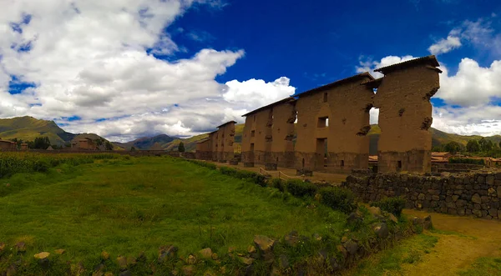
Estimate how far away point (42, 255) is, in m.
5.449
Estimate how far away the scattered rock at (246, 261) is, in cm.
547.7
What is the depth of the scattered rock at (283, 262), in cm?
552.9
